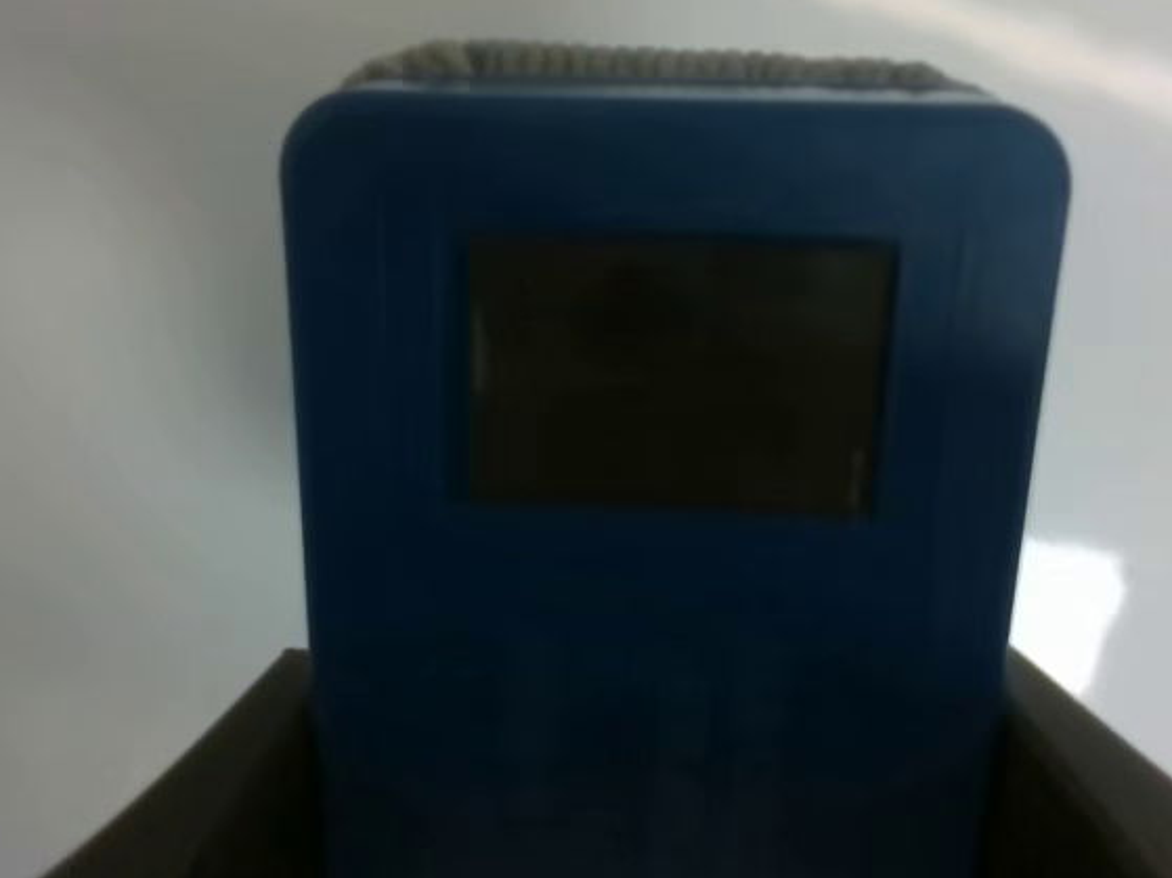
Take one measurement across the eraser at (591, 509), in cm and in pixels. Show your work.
Physical span ≈ 5.2 cm
Edges: (302, 509), (1024, 509)
Apparent span = 1024 - 302 = 722 px
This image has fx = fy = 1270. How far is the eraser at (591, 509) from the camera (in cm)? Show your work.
Depth = focal length × physical span / apparent span = 1270 × 5.2 / 722 = 9.1 cm
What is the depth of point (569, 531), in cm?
9.2
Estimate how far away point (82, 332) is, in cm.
19.2
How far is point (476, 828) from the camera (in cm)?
9.9
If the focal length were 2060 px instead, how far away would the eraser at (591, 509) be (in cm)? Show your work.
Depth = focal length × physical span / apparent span = 2060 × 5.2 / 722 = 14.8 cm
